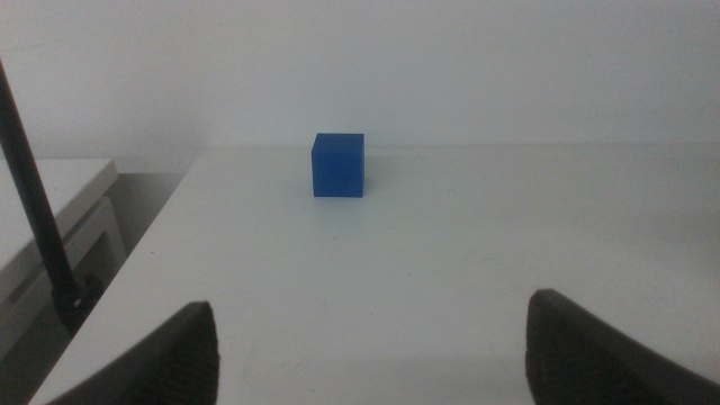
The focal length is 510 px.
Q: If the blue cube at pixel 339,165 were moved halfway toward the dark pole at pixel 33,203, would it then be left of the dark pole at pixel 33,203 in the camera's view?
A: No
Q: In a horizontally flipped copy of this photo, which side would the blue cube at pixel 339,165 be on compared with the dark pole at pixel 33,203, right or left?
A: Left
